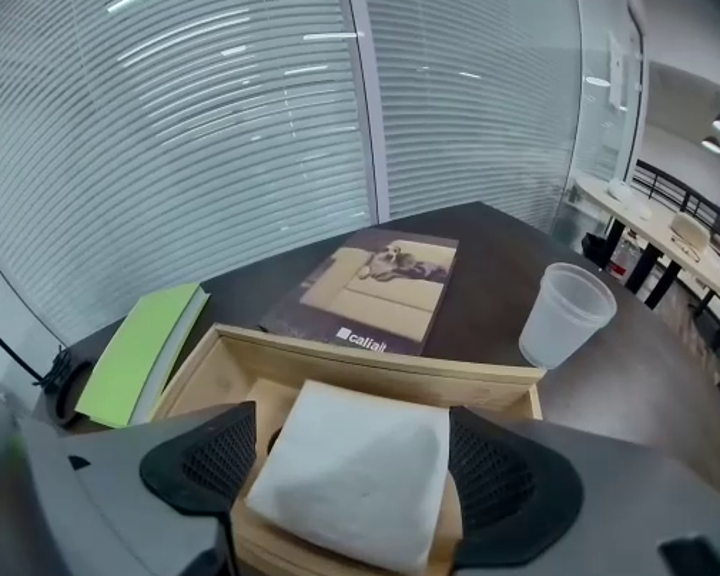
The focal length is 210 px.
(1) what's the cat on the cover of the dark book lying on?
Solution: it's a dog, on a sofa
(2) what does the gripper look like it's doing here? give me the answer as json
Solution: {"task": "handling a white tissue at the wooden box"}
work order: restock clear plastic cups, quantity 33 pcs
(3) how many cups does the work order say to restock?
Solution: 33 pcs
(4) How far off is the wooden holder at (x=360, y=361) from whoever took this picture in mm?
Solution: 114 mm
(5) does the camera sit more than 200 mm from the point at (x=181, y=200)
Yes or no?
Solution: Yes
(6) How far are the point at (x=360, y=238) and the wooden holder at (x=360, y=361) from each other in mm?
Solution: 235 mm
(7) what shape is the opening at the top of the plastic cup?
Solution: round
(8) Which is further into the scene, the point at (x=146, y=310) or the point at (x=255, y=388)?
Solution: The point at (x=146, y=310)
